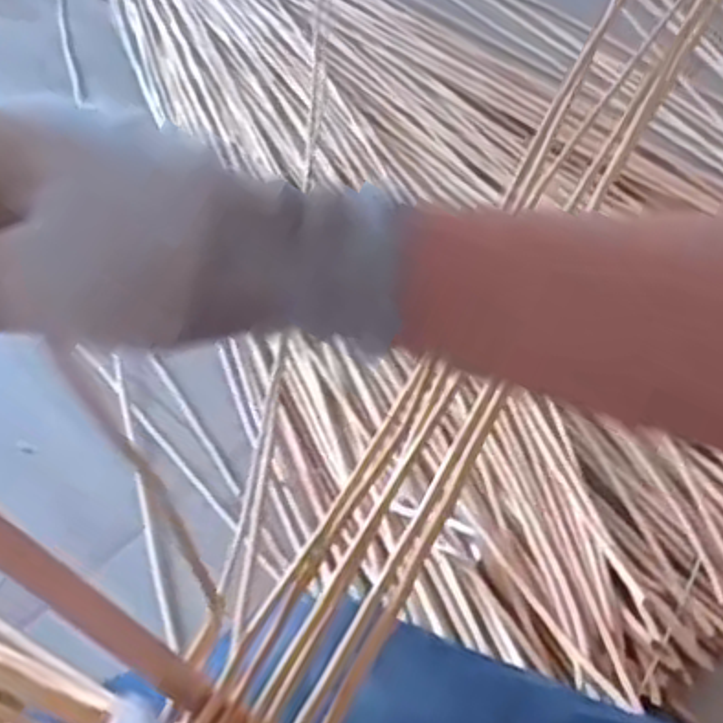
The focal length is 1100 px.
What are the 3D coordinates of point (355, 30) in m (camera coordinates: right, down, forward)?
(-0.010, -0.422, 1.373)

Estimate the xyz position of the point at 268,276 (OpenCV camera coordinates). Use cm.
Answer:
(-2.5, -2.4, 30.5)

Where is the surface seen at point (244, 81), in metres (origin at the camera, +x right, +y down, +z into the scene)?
(-0.139, -0.335, 1.309)

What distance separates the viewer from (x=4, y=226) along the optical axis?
311 mm

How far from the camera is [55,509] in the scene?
1139 millimetres

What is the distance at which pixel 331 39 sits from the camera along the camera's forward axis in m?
1.364

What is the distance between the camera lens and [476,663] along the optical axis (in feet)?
1.824

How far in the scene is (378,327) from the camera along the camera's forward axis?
1.090 ft

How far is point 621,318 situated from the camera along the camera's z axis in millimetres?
329

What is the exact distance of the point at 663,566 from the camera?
928 millimetres

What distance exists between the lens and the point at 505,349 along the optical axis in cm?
34.4

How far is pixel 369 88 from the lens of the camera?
1319mm
